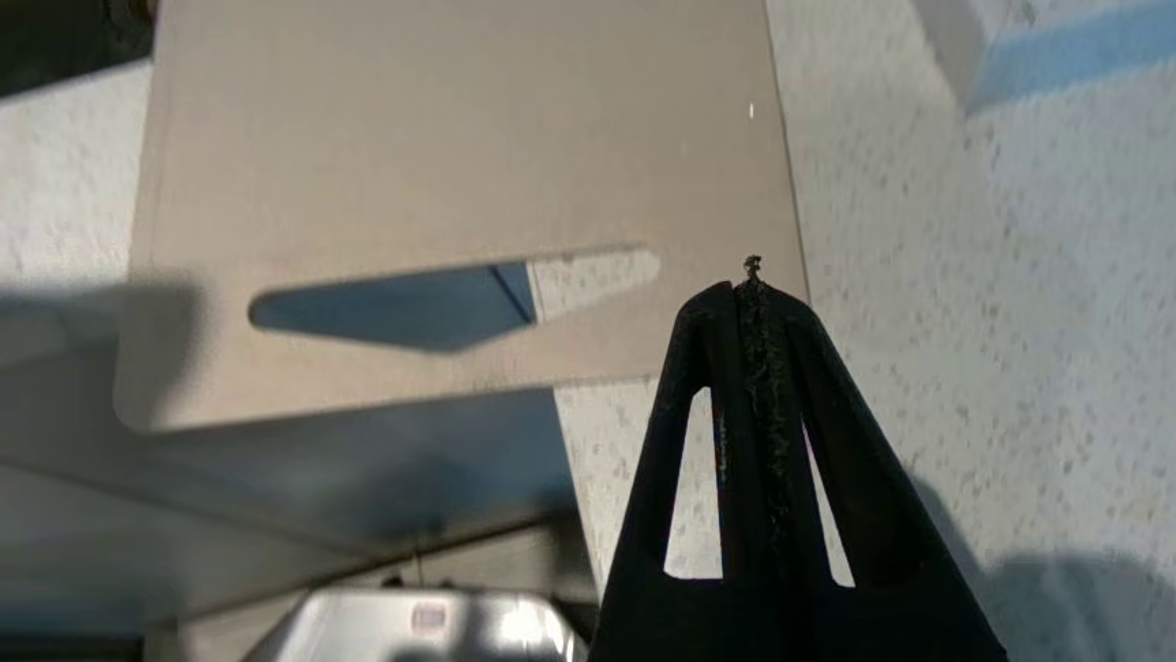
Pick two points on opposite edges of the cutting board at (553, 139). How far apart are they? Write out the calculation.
Actual size ≈ 25.1 cm
Endpoints: (146, 139), (783, 139)
Size in pixels = 783 - 146 = 637 px
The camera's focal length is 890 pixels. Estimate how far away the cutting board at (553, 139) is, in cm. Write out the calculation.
Distance from the camera = focal length × actual size / size in pixels = 890 × 25.1 / 637 = 35.1 cm
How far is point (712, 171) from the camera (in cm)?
31.9
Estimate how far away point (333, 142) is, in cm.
34.1
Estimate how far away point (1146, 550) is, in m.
0.265
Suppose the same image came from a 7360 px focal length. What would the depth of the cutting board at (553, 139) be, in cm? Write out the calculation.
Distance from the camera = focal length × actual size / size in pixels = 7360 × 25.1 / 637 = 290.0 cm
